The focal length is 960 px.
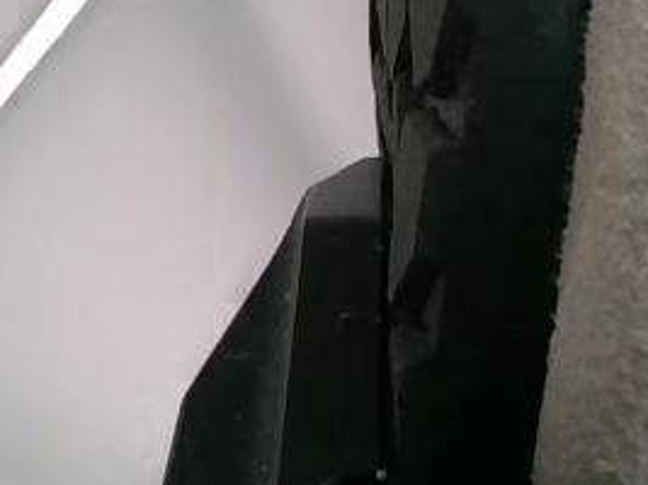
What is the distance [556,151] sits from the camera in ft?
0.20

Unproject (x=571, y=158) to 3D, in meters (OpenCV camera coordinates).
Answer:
(0.016, -0.005, 0.060)

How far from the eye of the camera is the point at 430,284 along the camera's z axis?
0.06m

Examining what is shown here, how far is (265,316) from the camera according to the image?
0.243 feet

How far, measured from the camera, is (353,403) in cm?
6.4

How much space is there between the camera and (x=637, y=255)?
0.190 ft

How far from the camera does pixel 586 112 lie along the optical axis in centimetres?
6.0

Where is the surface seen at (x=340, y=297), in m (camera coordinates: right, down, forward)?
(0.001, 0.004, 0.073)

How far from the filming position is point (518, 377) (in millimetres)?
62

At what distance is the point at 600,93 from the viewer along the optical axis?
59mm

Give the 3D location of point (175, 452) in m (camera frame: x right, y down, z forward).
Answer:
(-0.010, 0.014, 0.065)

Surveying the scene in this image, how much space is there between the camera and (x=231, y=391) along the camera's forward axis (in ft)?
0.23
